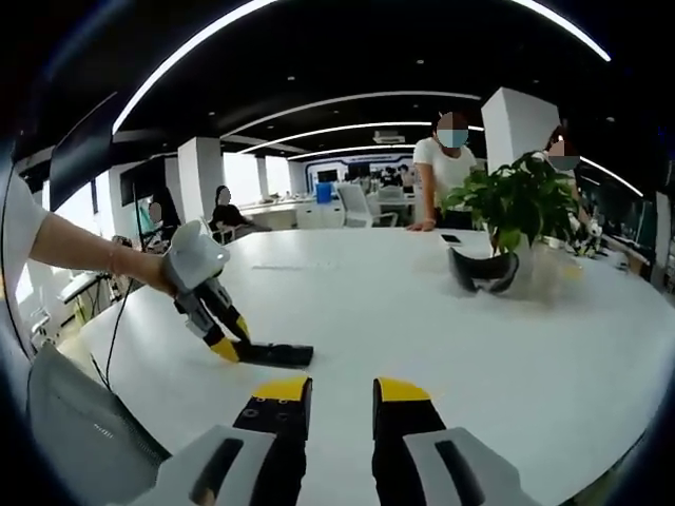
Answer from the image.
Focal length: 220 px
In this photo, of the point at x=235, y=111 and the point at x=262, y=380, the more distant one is the point at x=235, y=111.
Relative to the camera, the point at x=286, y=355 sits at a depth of 30 centimeters.
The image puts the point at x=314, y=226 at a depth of 286 centimeters.
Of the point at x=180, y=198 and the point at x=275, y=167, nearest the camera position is the point at x=180, y=198.
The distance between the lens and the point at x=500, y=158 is 223 centimeters.
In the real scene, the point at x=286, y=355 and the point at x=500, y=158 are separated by 351 centimeters, point to point.
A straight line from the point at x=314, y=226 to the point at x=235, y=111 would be 239 centimeters long.
